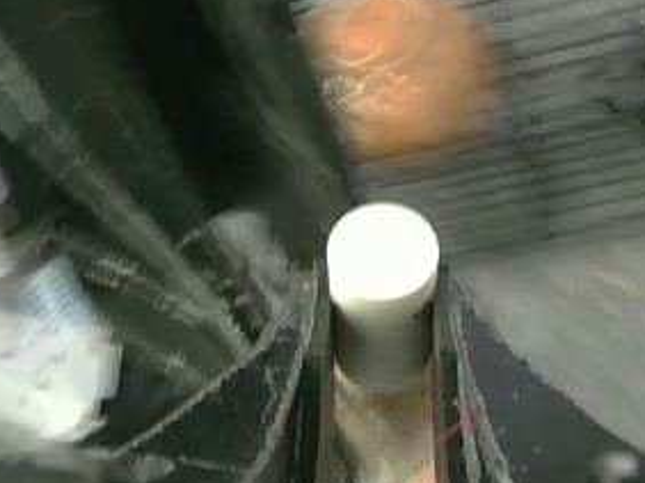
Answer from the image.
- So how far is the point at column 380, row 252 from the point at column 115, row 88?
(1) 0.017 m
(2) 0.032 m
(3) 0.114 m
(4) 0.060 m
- 4
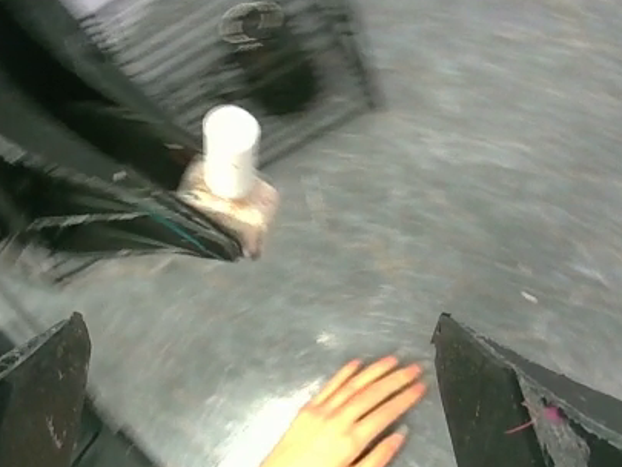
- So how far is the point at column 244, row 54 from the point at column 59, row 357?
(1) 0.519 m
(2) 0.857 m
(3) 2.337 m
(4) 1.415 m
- 1
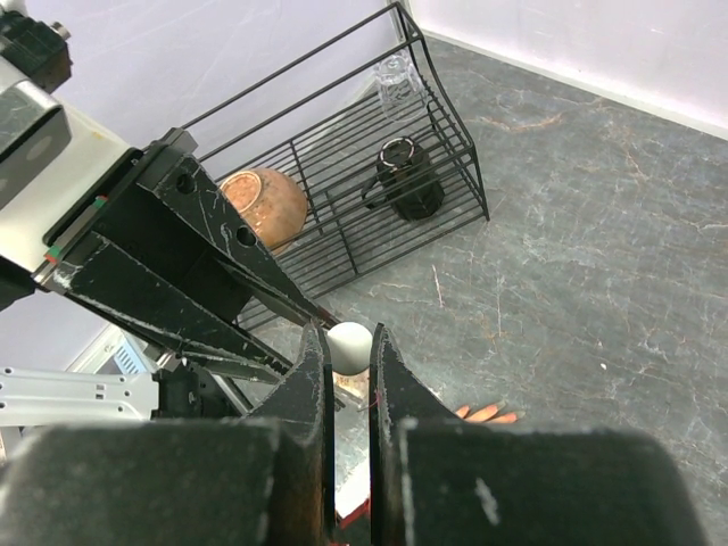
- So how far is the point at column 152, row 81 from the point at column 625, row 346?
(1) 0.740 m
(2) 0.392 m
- 1
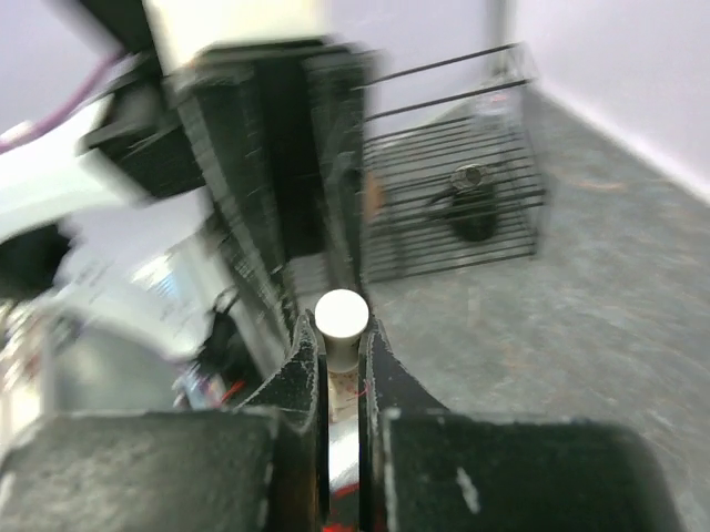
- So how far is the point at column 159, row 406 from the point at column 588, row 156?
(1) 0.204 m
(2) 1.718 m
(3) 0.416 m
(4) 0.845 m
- 4
